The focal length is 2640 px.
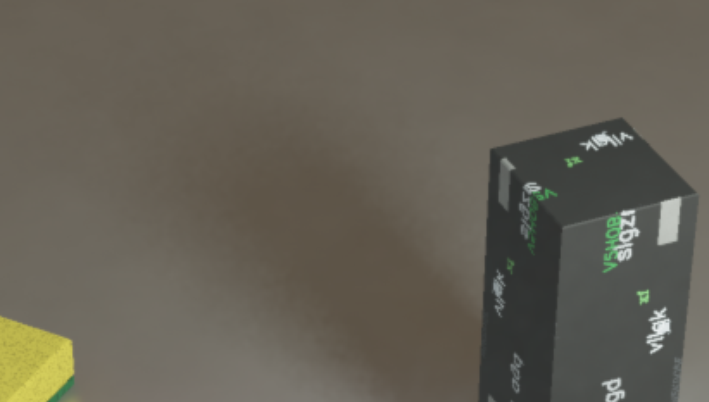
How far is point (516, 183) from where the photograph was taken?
4.052ft

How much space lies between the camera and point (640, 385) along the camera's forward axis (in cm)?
127.4

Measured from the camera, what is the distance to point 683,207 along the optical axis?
4.016 ft

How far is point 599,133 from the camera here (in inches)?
49.82

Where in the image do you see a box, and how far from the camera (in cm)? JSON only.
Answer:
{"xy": [582, 335], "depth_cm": 124.0}

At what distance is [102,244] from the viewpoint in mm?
1538

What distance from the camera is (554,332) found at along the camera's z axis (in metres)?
1.23

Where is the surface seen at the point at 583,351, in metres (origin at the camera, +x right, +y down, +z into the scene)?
(0.108, 0.071, 1.246)

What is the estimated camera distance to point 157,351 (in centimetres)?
145.3

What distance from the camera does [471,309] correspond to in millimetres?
1488
